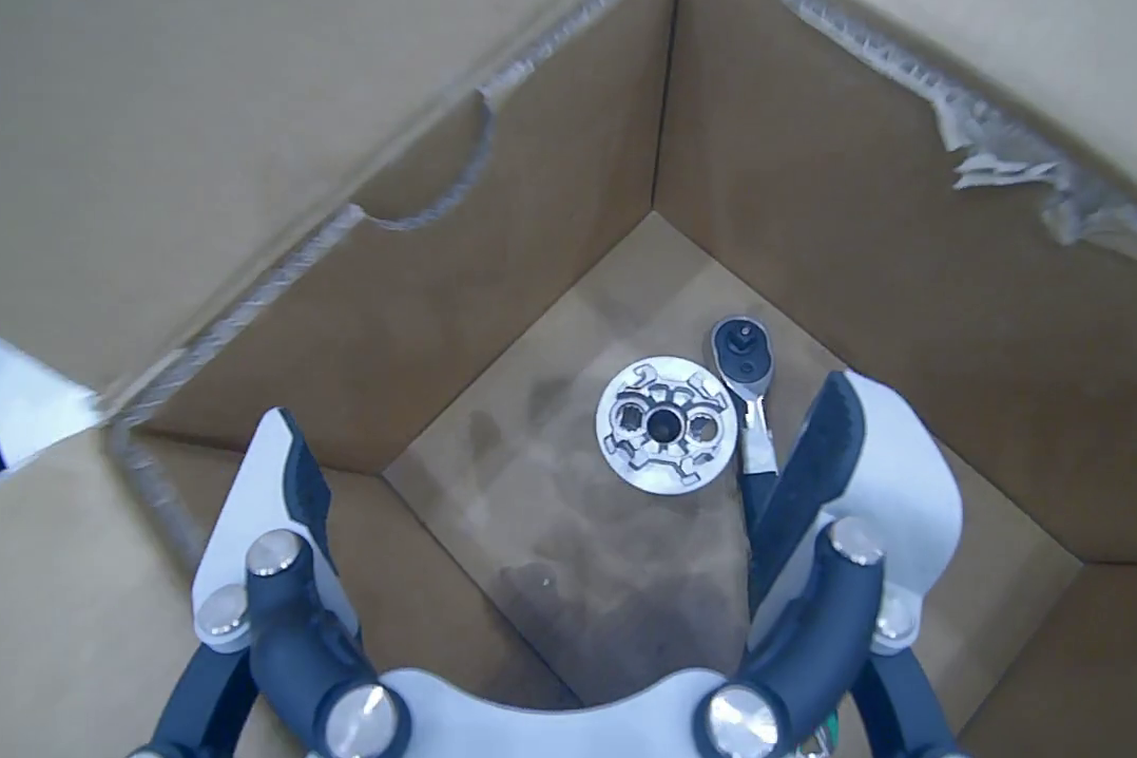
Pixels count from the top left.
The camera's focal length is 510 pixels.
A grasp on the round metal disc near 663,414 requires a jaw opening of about 2.4 inches.
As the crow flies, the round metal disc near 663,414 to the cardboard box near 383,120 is 6.0 inches.
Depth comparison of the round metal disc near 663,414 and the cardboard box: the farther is the round metal disc.
